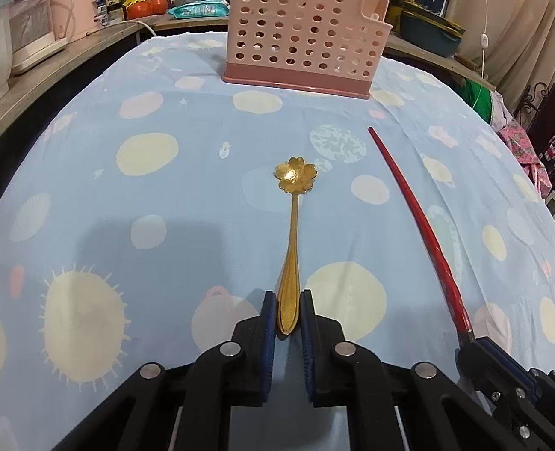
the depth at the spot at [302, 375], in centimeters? 10.8 cm
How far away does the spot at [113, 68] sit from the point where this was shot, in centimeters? 29.8 cm
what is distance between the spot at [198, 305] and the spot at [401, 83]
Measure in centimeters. 43.8 cm
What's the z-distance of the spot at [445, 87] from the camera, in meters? 0.434 m
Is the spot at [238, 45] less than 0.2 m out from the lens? no
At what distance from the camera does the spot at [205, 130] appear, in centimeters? 20.6 cm
